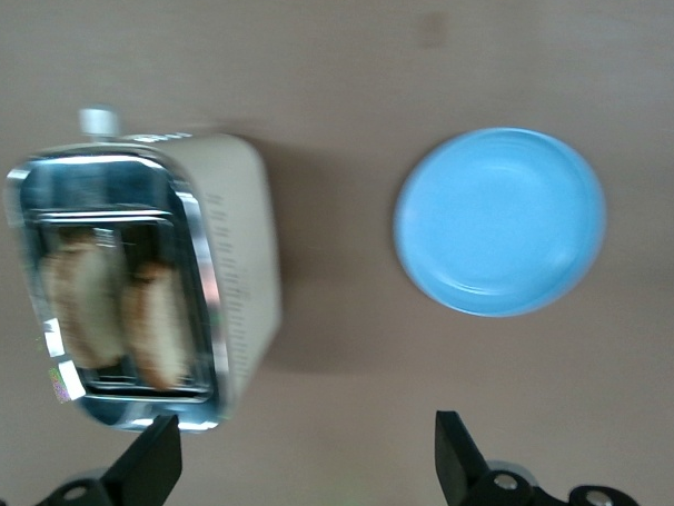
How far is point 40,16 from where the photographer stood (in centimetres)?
45.3

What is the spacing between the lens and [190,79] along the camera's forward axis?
454 millimetres

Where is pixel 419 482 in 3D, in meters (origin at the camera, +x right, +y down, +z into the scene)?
(0.114, 0.317, 0.588)

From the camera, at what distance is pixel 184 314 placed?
0.34 m

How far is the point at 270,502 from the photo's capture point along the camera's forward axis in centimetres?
63.6

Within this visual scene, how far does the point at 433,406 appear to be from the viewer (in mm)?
547

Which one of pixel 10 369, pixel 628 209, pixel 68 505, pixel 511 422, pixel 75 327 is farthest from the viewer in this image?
pixel 10 369

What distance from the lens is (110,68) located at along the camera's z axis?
0.46m

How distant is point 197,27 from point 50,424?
602 mm

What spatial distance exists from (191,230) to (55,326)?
0.381 ft

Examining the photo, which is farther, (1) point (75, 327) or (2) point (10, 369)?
(2) point (10, 369)

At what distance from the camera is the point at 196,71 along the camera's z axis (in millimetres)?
451

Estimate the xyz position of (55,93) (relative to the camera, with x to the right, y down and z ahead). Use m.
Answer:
(-0.313, -0.177, 0.477)

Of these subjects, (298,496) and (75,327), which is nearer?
(75,327)

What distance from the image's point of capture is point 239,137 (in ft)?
1.53

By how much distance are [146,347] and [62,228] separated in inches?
4.44

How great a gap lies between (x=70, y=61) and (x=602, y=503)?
571 mm

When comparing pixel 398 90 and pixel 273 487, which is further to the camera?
pixel 273 487

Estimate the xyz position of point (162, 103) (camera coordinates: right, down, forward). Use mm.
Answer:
(-188, -161, 466)

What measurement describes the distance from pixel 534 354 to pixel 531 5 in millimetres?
369

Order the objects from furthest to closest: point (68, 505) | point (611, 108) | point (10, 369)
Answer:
1. point (10, 369)
2. point (611, 108)
3. point (68, 505)

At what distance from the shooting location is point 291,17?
0.42 meters

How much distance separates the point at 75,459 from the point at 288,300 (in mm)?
456
